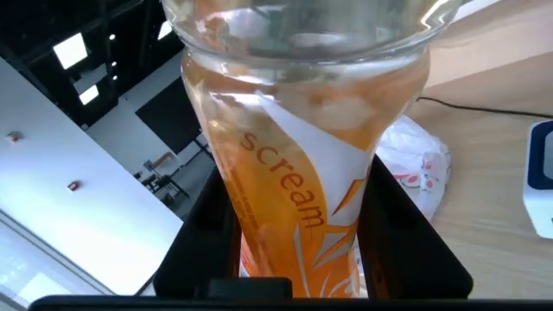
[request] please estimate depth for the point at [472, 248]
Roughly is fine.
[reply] About 13in.
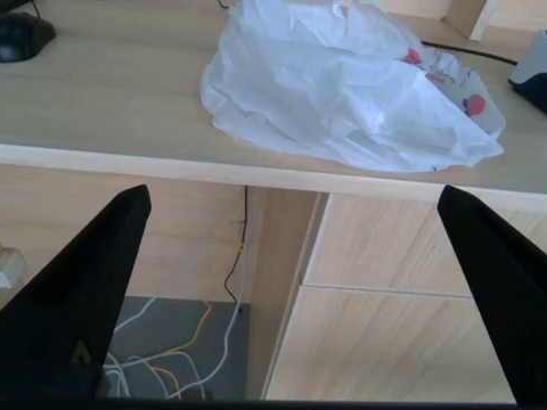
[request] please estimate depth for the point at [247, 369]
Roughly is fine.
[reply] About 42in.
